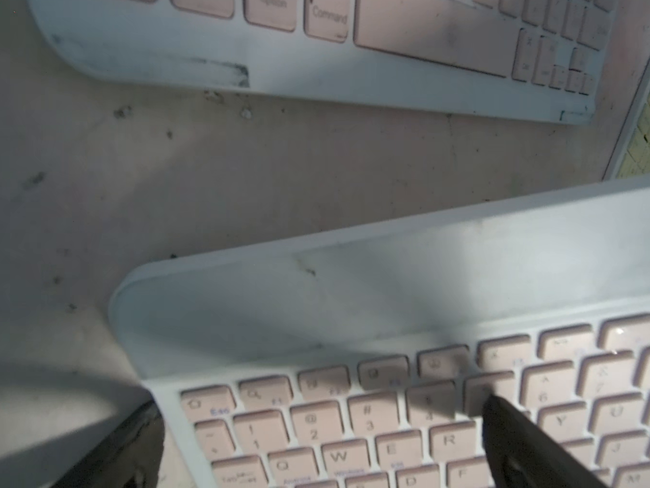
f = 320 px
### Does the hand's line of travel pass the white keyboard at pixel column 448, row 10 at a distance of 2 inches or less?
No.

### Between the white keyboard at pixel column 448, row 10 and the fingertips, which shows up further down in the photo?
The fingertips.

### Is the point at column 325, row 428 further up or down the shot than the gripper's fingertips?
Down.

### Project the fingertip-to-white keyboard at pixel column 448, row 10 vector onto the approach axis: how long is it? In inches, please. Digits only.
2.6

